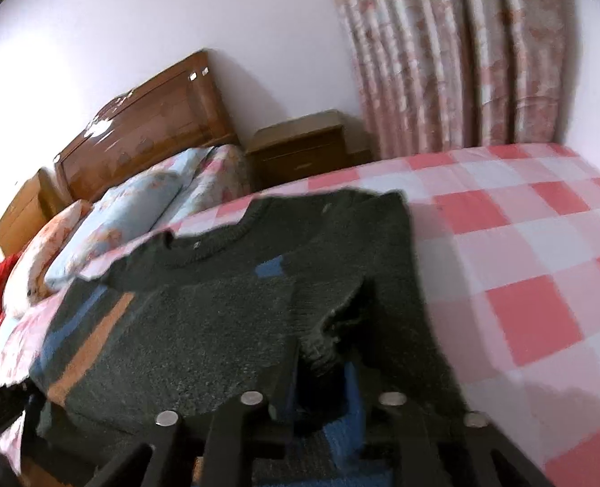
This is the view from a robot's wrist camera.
measured depth of the dark knitted blue-and-orange-patched sweater at (214, 319) = 7 in
measured depth of the spot at (359, 177) = 11 in
measured depth of the spot at (191, 185) = 45 in
measured depth of the spot at (111, 346) = 7 in
measured depth of the spot at (218, 138) = 58 in
measured depth of the spot at (439, 404) = 4 in
Euclidean the spot at (397, 373)–the dark knitted blue-and-orange-patched sweater at (214, 319) = 4 in
depth of the spot at (541, 336) = 4 in
